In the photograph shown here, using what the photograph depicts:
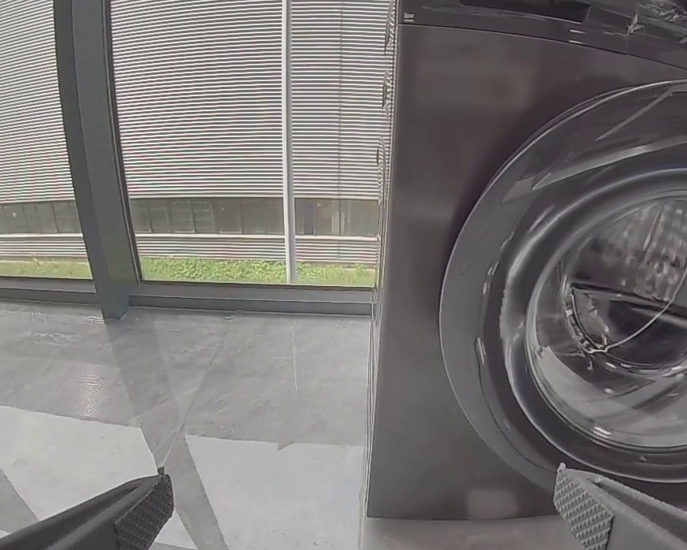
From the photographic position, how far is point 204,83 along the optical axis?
1.05 m

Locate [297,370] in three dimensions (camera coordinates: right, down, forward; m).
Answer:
(-0.118, 0.242, 1.019)

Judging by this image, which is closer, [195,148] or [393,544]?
[393,544]

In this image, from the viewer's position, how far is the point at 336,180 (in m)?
1.17

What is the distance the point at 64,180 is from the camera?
116.9cm

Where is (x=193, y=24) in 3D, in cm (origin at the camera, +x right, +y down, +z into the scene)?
(-41.6, -68.5, 98.3)

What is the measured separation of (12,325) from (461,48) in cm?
150.8

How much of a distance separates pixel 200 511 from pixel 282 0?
3.894 ft

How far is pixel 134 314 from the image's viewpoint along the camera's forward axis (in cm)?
124.6

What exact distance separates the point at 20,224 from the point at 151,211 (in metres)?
0.55

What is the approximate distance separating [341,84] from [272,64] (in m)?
0.20

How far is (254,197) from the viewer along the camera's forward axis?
119.8 centimetres

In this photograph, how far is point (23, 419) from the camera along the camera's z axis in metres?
0.79

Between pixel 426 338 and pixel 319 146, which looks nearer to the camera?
pixel 426 338

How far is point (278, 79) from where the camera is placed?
3.435ft

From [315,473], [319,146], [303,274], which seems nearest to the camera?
[315,473]

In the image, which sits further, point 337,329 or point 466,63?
point 337,329

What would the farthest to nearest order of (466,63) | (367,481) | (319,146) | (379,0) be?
(319,146) → (379,0) → (367,481) → (466,63)

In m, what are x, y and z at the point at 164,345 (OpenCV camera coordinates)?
(-0.507, 0.199, 1.098)

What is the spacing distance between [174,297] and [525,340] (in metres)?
1.12

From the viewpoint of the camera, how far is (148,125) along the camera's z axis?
3.643ft

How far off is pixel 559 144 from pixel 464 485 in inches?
19.79

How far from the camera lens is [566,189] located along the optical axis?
0.37 meters
